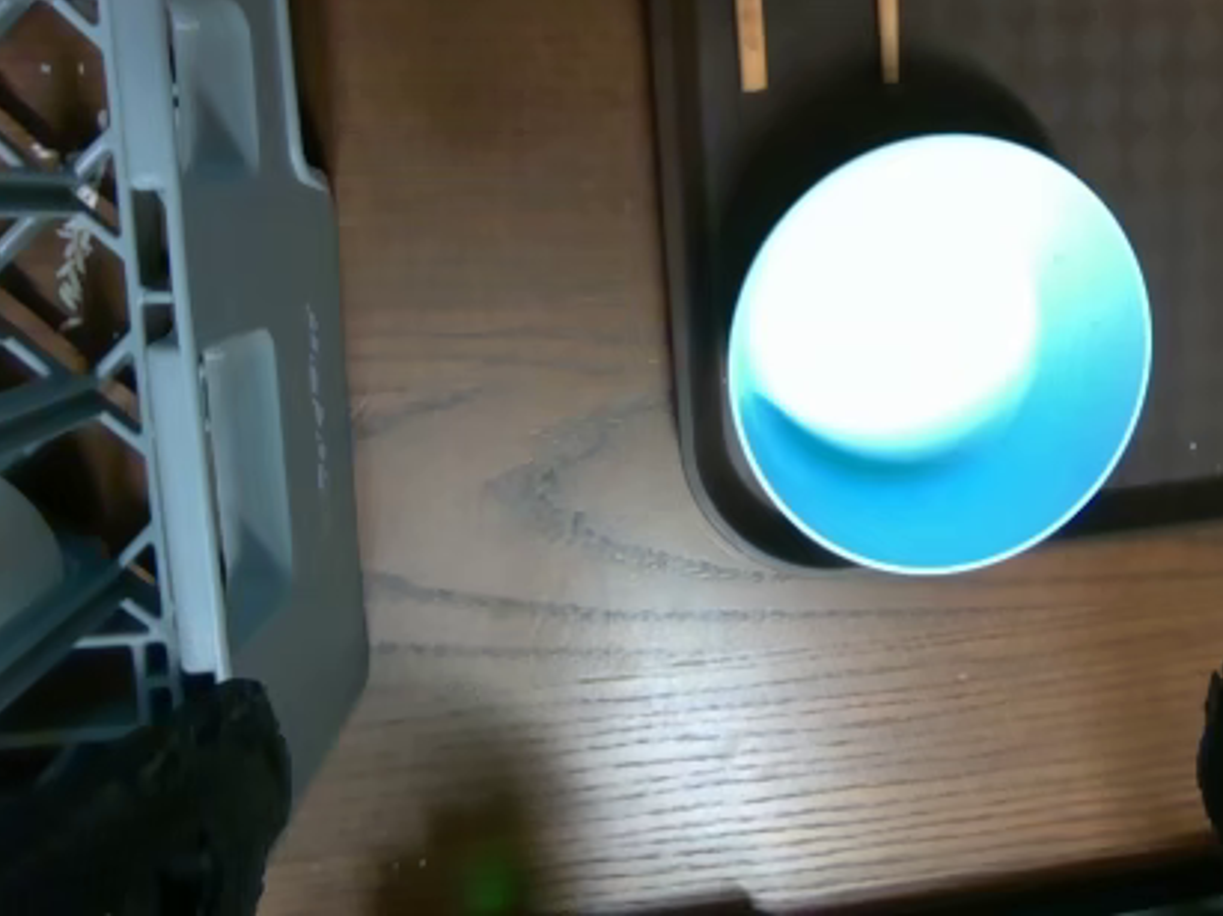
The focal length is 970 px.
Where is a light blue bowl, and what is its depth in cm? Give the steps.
Location: (935, 513)
Opposite edges: (940, 138), (940, 572)
Size in pixels = 572 − 138 = 434 px
True size ≈ 11.8 cm
Depth = focal length × true size ÷ size in pixels = 970 × 11.8 ÷ 434 = 26.4 cm
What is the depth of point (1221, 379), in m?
0.33
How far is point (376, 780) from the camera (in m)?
0.31
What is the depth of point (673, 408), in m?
0.30
